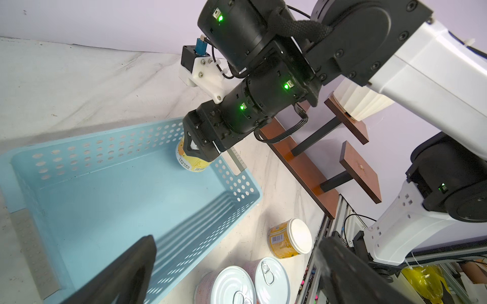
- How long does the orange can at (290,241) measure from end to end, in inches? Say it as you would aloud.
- four inches
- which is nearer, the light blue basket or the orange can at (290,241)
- the light blue basket
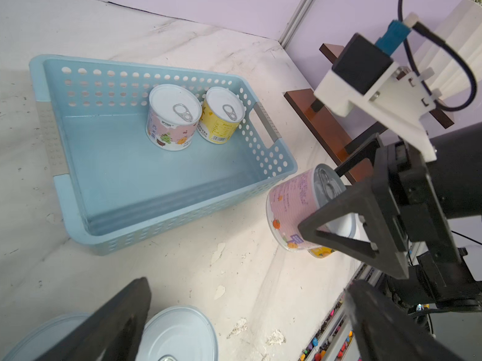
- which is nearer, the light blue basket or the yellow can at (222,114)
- the light blue basket
